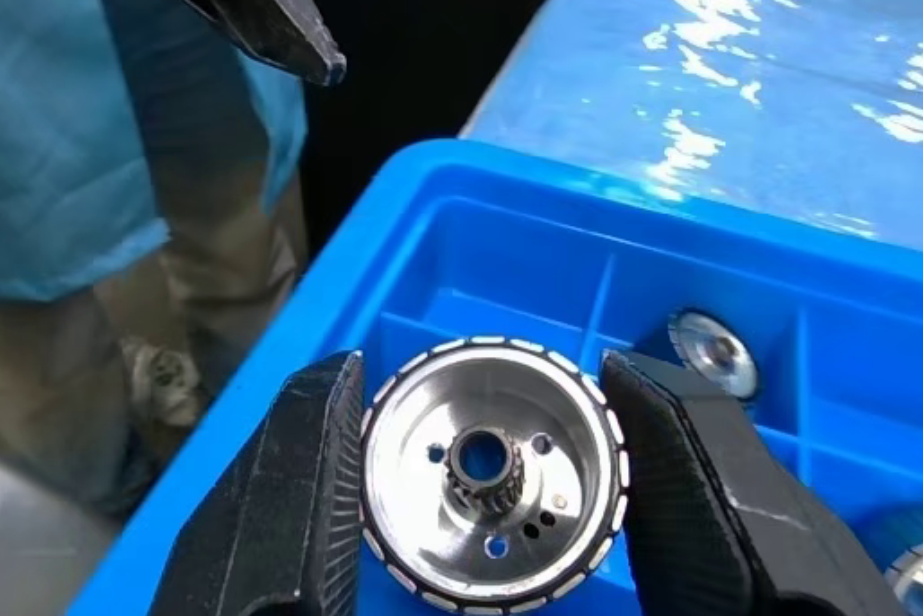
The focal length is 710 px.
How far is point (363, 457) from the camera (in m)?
0.090
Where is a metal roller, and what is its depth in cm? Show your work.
Pixel: (494, 469)
Endpoints: (495, 338), (495, 615)
Span in pixels = 615 − 338 = 277 px
Actual span ≈ 3.4 cm
Distance from the camera = focal length × actual span / span in pixels = 710 × 3.4 / 277 = 8.7 cm
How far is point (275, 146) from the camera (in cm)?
64.3
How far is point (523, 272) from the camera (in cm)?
22.3
